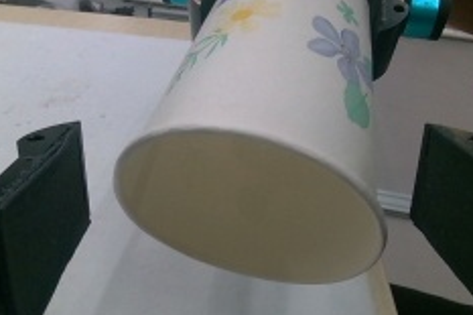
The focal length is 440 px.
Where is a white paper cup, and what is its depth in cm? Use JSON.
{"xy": [256, 86], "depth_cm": 9.3}
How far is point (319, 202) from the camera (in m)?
0.093
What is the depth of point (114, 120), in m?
0.318
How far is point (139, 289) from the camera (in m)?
0.198
